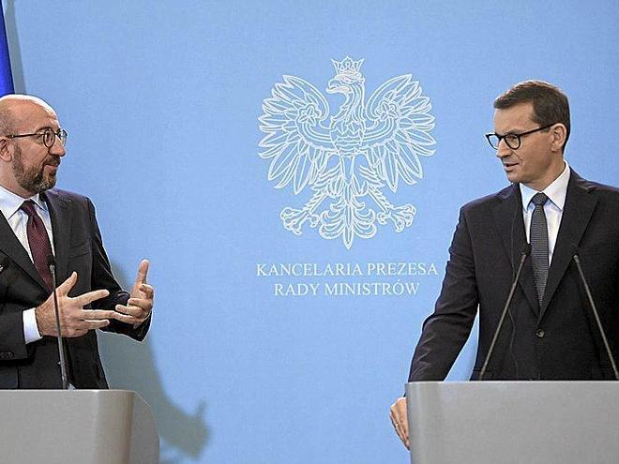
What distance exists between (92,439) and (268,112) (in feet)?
12.6

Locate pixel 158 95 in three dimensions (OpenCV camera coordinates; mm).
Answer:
(-589, -535, 8397)

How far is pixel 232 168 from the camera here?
829 centimetres

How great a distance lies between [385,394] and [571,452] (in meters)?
3.54

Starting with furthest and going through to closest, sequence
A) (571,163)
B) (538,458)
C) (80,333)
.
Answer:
(571,163) > (80,333) > (538,458)

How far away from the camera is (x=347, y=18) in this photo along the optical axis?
8.38 meters

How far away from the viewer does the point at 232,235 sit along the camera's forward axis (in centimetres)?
825

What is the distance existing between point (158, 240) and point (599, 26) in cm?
188

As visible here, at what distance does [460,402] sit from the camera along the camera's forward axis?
4608 mm

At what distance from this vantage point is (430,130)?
27.1 feet

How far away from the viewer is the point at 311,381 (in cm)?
811

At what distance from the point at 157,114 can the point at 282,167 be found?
0.54 meters

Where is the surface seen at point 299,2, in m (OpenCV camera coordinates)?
(-0.04, -0.90, 8.45)

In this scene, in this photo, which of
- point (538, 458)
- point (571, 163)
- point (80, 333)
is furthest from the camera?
point (571, 163)

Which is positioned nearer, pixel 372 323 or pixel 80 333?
pixel 80 333

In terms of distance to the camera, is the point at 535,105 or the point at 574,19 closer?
the point at 535,105

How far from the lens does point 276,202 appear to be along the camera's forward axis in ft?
27.1

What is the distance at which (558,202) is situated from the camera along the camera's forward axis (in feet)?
20.7

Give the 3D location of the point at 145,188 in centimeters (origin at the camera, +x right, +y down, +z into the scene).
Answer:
(-64, -17, 833)

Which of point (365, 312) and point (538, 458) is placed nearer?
point (538, 458)

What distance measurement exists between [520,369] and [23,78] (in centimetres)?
317

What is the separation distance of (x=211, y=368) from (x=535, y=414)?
3701mm

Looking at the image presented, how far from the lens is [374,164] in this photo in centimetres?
826
